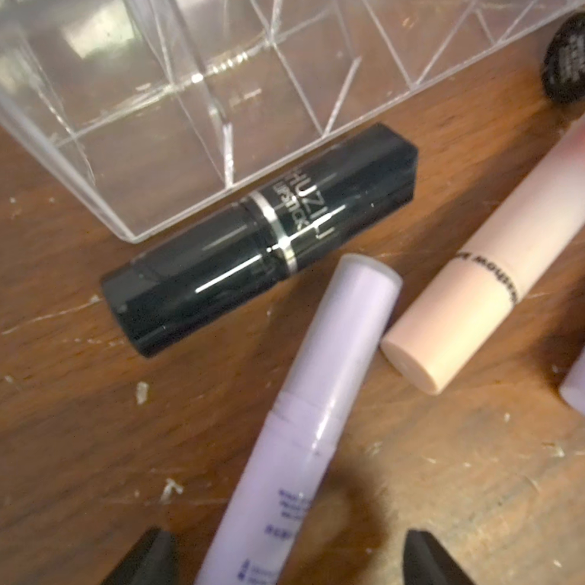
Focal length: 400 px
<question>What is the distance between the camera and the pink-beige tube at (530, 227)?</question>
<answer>102 millimetres.</answer>
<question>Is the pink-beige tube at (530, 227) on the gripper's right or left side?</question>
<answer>Right.</answer>
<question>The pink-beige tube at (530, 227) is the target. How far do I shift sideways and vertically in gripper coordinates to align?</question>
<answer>63 millimetres right; 60 millimetres up.</answer>
